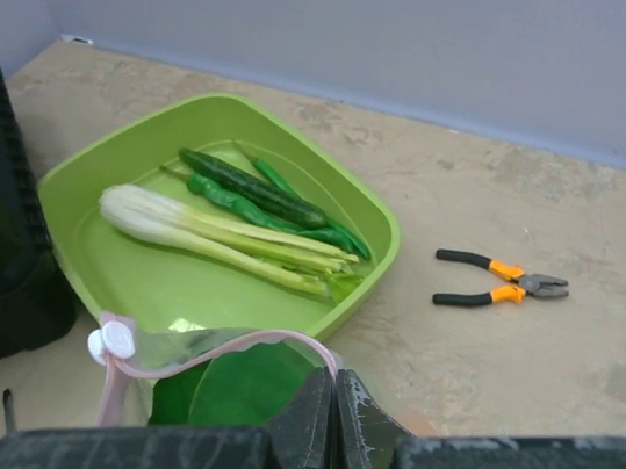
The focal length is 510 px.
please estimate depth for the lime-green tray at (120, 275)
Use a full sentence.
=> The distance between the lens and the lime-green tray at (120, 275) is 22.5 in.
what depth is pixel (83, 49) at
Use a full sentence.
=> Pixel (83, 49) sits 34.6 in from the camera.
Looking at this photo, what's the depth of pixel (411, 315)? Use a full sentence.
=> The distance from the camera to pixel (411, 315) is 20.4 in.
